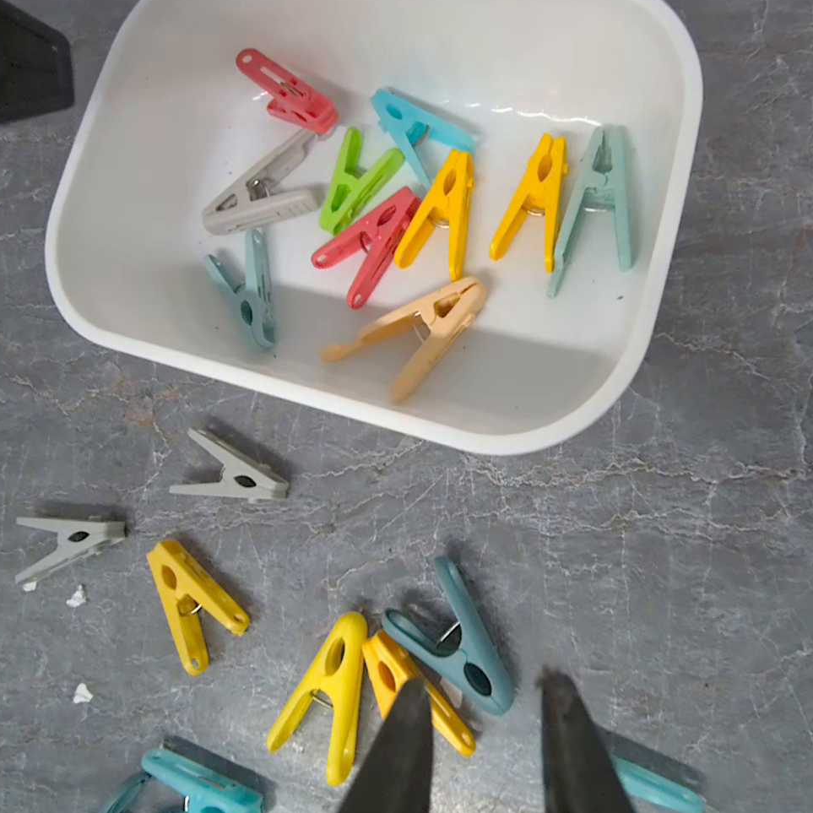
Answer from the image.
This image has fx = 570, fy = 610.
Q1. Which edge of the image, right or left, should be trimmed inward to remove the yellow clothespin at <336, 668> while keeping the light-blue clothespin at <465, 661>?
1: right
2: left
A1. 2: left

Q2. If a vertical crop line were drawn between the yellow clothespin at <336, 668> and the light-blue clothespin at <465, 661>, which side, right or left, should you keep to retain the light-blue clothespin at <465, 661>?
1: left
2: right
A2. 2: right

